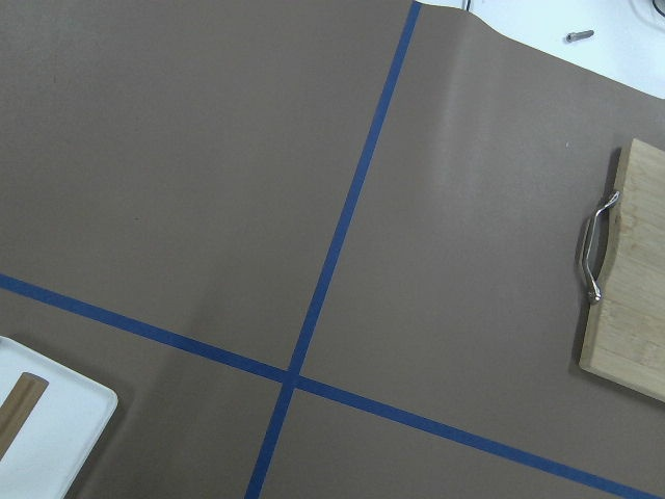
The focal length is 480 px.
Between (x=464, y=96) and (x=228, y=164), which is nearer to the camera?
(x=228, y=164)

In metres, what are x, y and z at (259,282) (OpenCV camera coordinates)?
(-0.061, 0.025, 0.402)

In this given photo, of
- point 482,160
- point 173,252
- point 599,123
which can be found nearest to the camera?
point 173,252

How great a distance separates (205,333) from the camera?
0.385 m

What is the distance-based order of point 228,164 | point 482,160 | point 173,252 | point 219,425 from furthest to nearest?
point 482,160, point 228,164, point 173,252, point 219,425

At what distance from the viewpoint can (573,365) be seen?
42.8 centimetres

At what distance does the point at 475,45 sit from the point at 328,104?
0.570ft

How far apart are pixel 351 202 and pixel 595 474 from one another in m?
0.312

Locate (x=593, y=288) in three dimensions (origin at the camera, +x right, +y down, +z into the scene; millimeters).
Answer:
(238, 33, 441)

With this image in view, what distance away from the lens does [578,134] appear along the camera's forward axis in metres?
0.490

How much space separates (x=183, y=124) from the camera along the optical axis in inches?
16.78

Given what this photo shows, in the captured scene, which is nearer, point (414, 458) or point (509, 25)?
point (414, 458)

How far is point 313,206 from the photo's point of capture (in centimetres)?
42.6

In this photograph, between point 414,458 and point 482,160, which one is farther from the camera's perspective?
point 482,160

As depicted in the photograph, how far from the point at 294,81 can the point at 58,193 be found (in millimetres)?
227

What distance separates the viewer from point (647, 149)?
0.481 metres

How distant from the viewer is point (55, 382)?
358 mm

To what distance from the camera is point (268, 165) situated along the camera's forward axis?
1.408 ft

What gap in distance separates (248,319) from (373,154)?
18.8 centimetres

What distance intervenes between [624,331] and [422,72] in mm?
306

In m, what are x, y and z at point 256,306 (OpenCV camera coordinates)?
(-0.063, 0.044, 0.397)

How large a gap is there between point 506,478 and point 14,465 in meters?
0.373

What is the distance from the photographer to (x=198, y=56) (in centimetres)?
44.5
